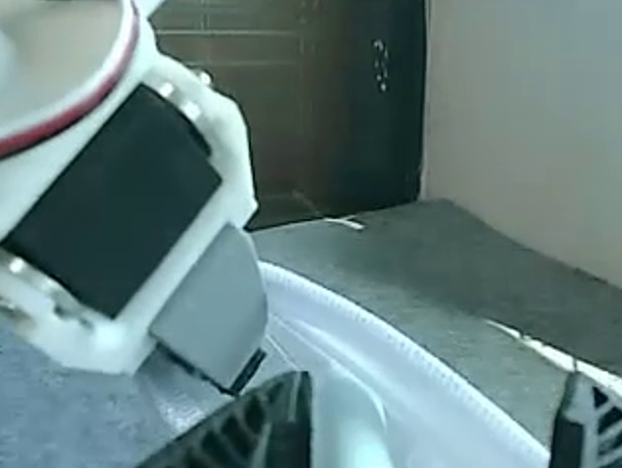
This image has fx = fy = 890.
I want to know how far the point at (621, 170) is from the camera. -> About 57.0cm
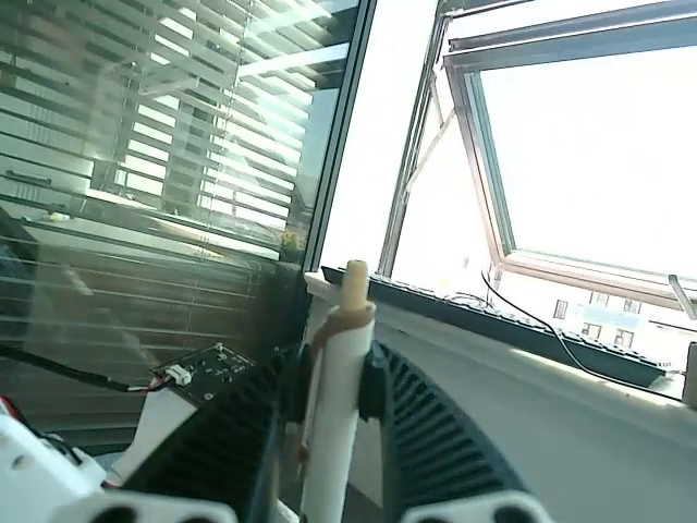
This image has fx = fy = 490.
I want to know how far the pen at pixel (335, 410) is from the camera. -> About 11.9cm
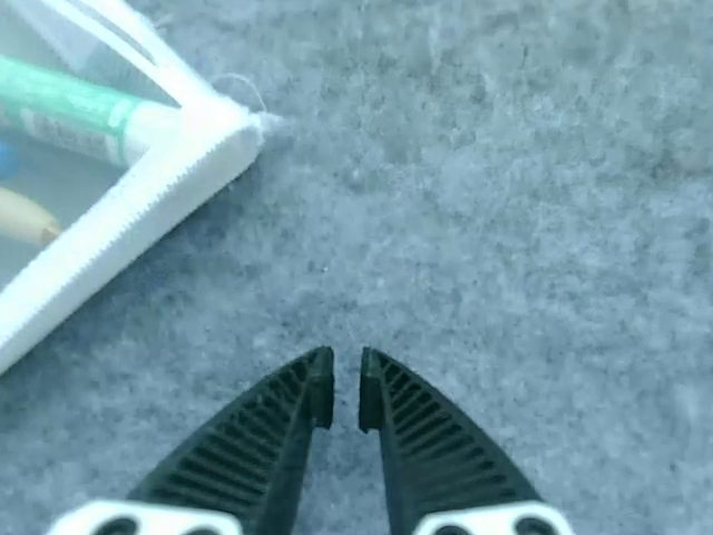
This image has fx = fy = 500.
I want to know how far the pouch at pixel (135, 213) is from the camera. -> About 12.3cm
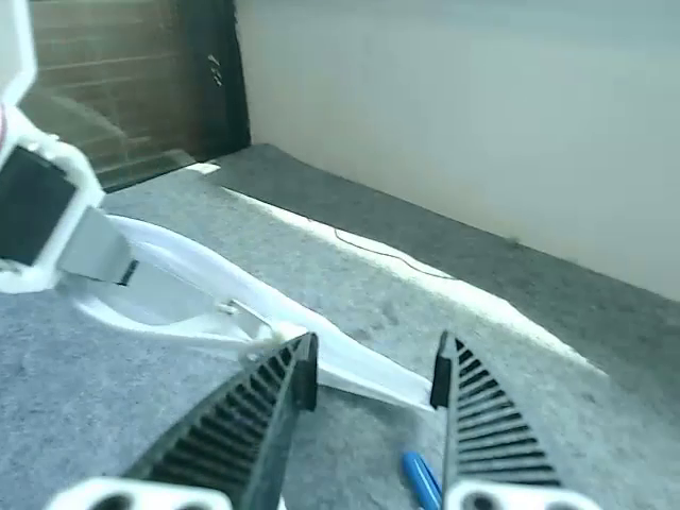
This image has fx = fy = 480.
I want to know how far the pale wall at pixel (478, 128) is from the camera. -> About 46.6cm
